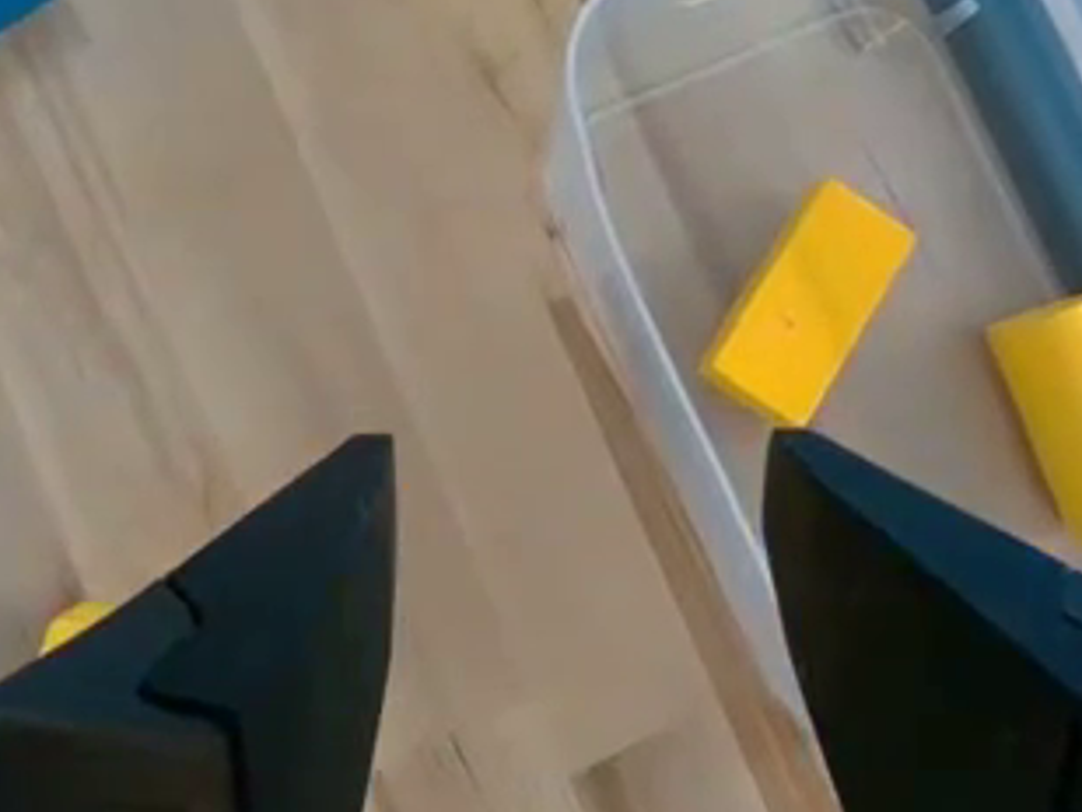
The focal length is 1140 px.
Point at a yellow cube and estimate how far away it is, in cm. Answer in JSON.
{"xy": [796, 320], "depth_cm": 29.2}
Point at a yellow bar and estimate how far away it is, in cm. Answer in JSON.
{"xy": [1062, 348], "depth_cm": 29.2}
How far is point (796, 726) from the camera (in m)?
0.295
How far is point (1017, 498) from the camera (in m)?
0.314
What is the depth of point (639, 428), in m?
0.304
